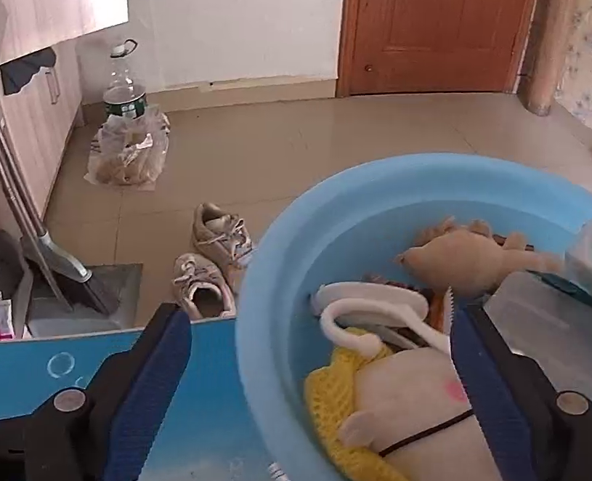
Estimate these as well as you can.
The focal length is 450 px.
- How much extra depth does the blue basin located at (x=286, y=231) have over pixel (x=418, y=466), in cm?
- About 8.9 centimetres
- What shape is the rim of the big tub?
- The rim is rounded, curving like a circle or oval.
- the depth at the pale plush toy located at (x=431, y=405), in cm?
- About 14.4 centimetres
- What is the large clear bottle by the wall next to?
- It is next to a crumpled clear plastic bag on the floor.
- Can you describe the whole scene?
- A gripper is reaching toward a light blue tub holding soft toys and other household items, beside a blue surface. Behind it is a tiled floor with a pair of worn shoes, a broom and dustpan, and a bottle with a plastic bag. A reddish-brown wooden door stands at the back of the room.
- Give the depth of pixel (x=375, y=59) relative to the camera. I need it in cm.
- About 162.9 centimetres
